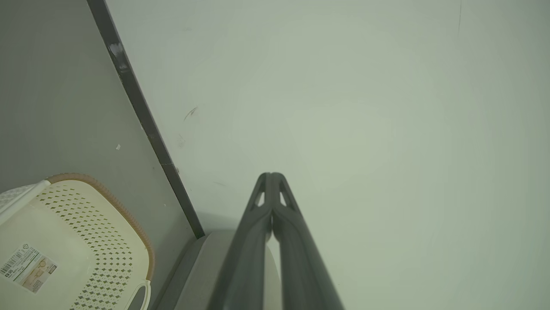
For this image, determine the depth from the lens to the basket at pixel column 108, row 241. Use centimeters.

approx. 40.0 cm

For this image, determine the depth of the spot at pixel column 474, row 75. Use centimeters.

approx. 44.0 cm

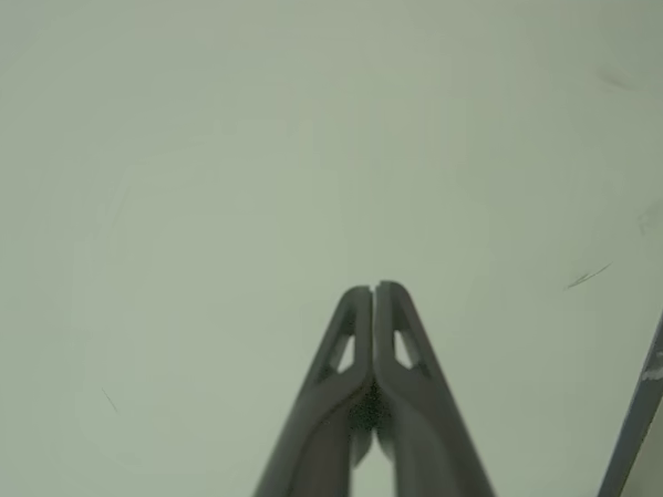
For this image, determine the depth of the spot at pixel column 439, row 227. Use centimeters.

approx. 53.3 cm

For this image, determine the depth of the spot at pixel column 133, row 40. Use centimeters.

approx. 42.7 cm

